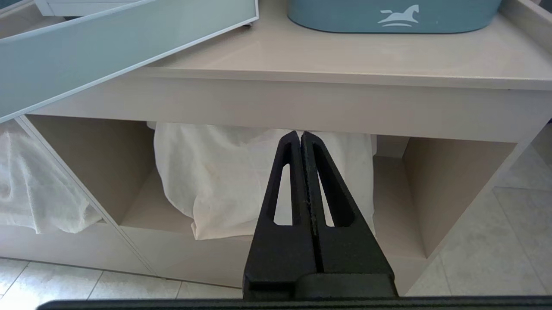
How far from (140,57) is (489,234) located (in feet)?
4.61

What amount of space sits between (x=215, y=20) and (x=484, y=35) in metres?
0.40

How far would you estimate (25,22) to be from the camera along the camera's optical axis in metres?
0.51

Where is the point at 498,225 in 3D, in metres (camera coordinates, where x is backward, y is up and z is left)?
(-1.167, -0.296, -0.951)

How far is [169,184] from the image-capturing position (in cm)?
72.9

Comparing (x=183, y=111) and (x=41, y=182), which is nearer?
(x=183, y=111)

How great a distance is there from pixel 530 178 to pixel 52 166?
1.90 meters

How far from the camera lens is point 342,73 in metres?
0.36

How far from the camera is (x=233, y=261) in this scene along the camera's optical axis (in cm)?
86.3

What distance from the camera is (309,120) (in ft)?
1.40

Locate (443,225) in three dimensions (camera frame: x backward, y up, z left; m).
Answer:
(-0.645, -0.164, -0.394)

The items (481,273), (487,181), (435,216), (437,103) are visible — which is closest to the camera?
(437,103)

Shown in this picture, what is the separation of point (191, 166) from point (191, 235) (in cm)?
21.2

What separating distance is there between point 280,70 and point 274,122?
0.302ft

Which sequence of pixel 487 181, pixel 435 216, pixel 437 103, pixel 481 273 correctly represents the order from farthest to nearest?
pixel 481 273 > pixel 435 216 > pixel 487 181 > pixel 437 103

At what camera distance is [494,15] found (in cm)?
46.8

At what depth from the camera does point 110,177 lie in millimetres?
747

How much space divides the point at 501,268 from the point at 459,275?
17.2cm

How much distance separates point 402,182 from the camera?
86.0 centimetres

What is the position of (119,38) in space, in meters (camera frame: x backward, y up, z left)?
(-0.322, 0.136, 0.179)

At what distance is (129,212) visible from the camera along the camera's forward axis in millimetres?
821

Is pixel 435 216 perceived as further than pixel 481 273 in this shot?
No

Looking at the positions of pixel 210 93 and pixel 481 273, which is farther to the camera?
pixel 481 273
